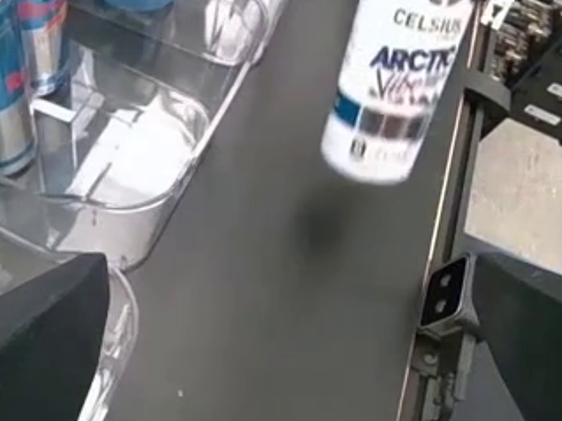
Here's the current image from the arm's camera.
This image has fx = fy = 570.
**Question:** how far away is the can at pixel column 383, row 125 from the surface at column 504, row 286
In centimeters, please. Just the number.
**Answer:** 21.9

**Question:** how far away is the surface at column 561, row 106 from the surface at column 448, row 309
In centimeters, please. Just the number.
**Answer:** 46.4

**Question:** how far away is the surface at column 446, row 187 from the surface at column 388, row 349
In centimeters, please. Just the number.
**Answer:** 13.8

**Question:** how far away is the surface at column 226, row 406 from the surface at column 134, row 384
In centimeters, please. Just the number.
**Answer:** 5.2

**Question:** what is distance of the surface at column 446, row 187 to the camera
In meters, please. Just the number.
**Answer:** 0.437

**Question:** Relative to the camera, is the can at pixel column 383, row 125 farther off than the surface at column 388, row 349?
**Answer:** Nope.

